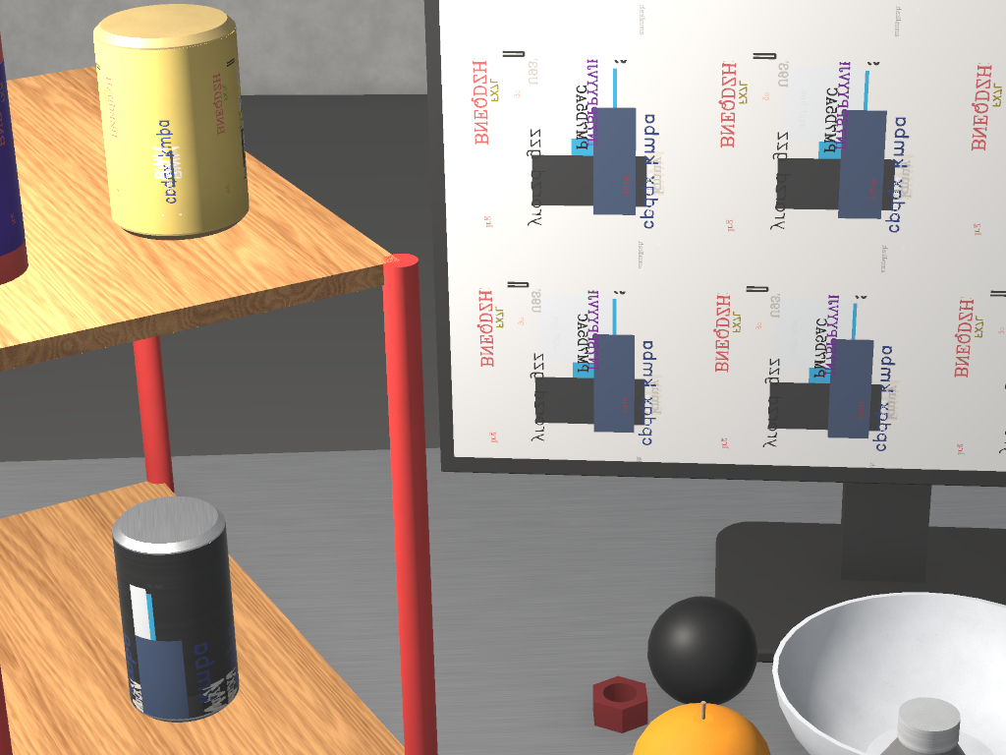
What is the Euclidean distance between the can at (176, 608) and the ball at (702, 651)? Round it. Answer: Approximately 0.3 metres
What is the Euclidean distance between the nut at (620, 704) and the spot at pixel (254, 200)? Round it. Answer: Approximately 0.4 metres
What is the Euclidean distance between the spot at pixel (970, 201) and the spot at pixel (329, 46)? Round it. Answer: Approximately 3.3 metres
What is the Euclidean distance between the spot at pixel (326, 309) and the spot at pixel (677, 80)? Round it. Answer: Approximately 2.2 metres
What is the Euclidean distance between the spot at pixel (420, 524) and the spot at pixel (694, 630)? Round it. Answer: Approximately 0.2 metres
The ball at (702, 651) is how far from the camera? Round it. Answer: Approximately 1.3 metres
